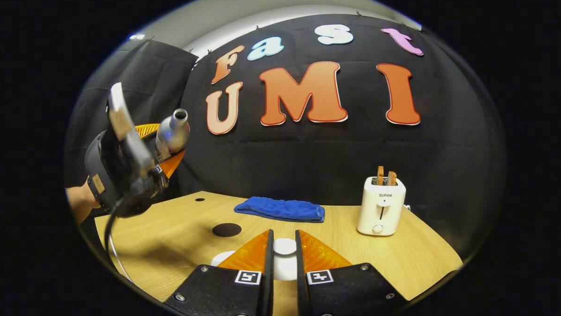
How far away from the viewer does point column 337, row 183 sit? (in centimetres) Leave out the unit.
60.7

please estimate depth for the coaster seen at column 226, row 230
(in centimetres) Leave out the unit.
47.3

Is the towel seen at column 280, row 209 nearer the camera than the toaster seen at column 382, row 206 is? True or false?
False.

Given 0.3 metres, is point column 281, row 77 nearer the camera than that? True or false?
False.

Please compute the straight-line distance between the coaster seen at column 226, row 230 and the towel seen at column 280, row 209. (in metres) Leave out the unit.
0.251

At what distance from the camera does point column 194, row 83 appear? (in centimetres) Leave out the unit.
87.0

